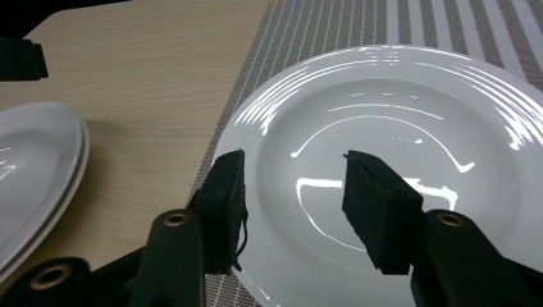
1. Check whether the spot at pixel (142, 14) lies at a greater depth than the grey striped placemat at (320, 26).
yes
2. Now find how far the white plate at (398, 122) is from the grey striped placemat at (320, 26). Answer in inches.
6.6 in
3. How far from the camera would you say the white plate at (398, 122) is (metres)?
0.221 m
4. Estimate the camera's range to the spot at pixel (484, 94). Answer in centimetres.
19.4 cm
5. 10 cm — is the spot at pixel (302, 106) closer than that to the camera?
no
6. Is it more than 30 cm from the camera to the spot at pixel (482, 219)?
no
